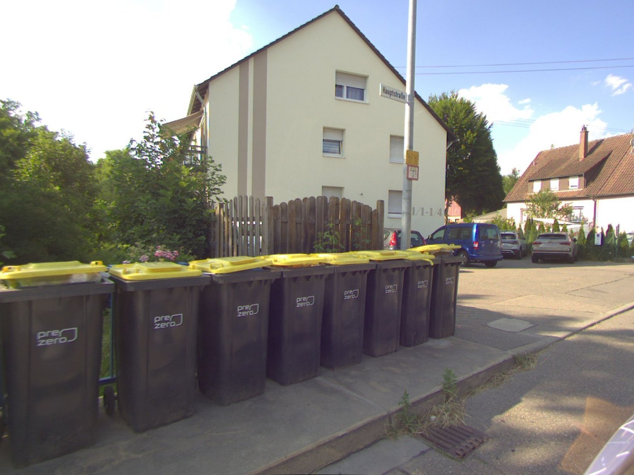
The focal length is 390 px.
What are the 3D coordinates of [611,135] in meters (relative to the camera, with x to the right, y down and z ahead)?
(26.63, -8.89, 35.49)

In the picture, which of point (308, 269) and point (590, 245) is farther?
point (590, 245)

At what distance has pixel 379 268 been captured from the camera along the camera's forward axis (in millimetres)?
4144

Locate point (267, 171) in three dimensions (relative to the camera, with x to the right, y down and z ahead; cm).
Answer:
(-219, -280, 1731)

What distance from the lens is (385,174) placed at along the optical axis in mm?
19446

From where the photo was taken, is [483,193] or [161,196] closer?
[161,196]

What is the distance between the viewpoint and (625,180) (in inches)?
1204

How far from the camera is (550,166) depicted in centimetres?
3851

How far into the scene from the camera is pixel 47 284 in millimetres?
2219

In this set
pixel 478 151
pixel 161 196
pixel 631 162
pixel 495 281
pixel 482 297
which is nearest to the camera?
pixel 161 196

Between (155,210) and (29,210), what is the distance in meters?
3.38

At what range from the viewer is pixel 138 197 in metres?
7.44

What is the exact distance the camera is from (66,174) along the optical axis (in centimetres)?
2053

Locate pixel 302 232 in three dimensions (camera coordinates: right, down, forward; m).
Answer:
(-0.19, -0.07, 5.27)

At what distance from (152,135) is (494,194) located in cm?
5240

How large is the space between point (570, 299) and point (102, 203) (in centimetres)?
992

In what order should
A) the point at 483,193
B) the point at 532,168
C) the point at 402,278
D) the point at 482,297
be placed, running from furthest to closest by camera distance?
1. the point at 483,193
2. the point at 532,168
3. the point at 482,297
4. the point at 402,278

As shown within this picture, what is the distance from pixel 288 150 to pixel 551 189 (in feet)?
88.4

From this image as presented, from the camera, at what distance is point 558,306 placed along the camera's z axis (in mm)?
7251

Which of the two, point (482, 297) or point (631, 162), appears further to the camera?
point (631, 162)

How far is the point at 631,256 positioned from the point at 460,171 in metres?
28.2

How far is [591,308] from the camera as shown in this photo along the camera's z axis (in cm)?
726

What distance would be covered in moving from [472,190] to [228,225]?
5015cm
